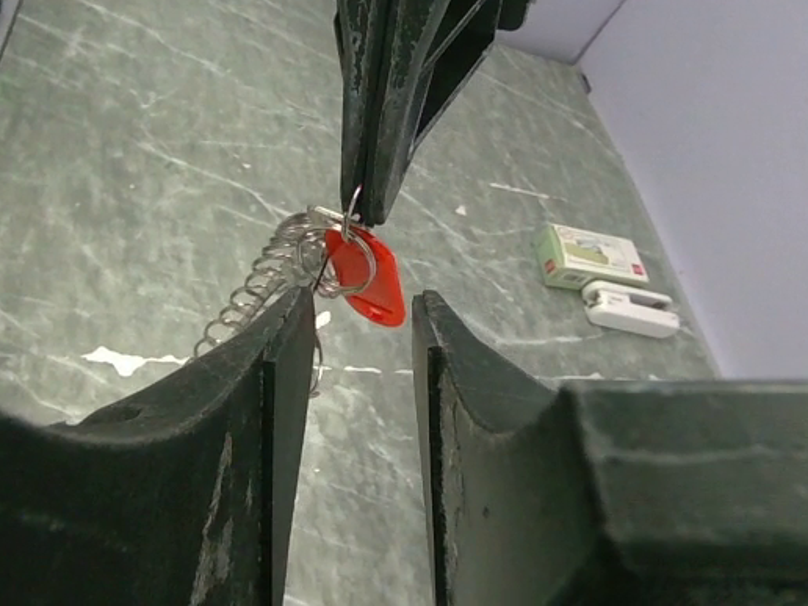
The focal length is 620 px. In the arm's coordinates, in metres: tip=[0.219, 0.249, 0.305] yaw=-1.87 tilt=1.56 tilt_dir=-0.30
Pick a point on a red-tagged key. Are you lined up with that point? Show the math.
Red-tagged key: pixel (349, 273)
Spot straight below the gripper: (186, 544)
Error right in the image ≈ -0.002 m
Error up in the image ≈ 0.014 m
Image right, in the arm's axes = (cos(yaw), sin(yaw)) = (cos(-1.87), sin(-1.87)) = (-0.295, -0.956)
Image up, in the arm's axes = (-sin(yaw), cos(yaw)) = (0.956, -0.295)
Move = error right × image right + error up × image up = -0.002 × (-0.295, -0.956) + 0.014 × (0.956, -0.295) = (0.014, -0.002) m
Target = tip + move = (0.219, 0.249) + (0.014, -0.002) = (0.233, 0.247) m
Length of the move = √(0.014² + (-0.002)²) = 0.014 m
Lined up (within 0.02 m)? 0.014 < 0.02, so yes
